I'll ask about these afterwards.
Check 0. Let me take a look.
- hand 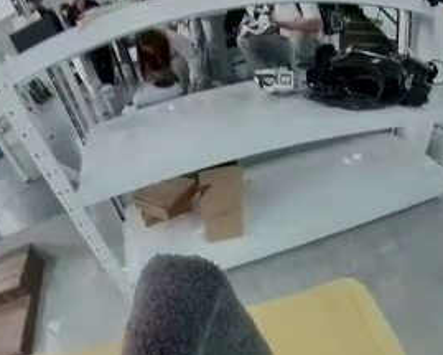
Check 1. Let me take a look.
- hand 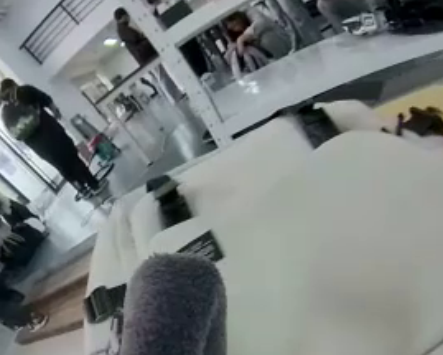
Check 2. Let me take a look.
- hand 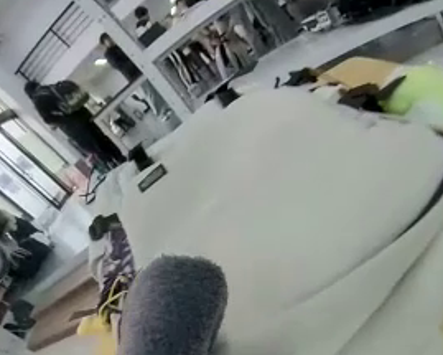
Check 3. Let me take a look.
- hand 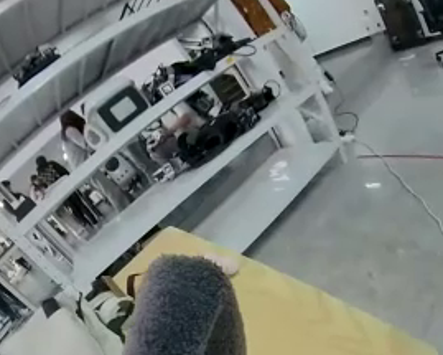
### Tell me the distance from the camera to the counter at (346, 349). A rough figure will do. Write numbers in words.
Seven inches.

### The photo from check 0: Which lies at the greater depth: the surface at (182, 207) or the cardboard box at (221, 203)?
The surface at (182, 207).

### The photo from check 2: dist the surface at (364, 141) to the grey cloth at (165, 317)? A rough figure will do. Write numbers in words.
Seven inches.

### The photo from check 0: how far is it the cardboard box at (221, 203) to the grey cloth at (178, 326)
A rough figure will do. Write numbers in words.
Thirty-five inches.

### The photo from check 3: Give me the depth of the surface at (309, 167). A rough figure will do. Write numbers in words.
Seventy-five inches.

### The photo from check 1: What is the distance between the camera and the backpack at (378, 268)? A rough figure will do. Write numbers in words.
Five inches.

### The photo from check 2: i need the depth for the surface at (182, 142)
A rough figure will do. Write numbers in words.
Fourteen inches.

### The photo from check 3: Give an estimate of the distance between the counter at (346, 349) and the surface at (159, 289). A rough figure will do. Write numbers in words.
Seven inches.

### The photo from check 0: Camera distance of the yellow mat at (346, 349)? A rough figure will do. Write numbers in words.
Eight inches.

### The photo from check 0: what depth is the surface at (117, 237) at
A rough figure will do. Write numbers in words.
Fifty-four inches.

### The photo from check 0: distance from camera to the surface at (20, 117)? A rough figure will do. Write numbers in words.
Nineteen inches.

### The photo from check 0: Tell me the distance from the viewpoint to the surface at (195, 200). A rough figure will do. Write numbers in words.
Fifty inches.

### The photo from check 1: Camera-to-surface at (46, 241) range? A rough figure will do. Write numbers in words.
Ninety-four inches.

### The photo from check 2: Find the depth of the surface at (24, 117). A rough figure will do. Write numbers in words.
One hundred ninety-nine inches.

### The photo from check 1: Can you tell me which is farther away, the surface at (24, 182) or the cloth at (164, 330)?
The surface at (24, 182).

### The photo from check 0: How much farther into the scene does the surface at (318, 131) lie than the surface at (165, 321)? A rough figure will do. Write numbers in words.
Thirty inches.

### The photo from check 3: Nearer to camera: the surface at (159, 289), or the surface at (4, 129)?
The surface at (159, 289).

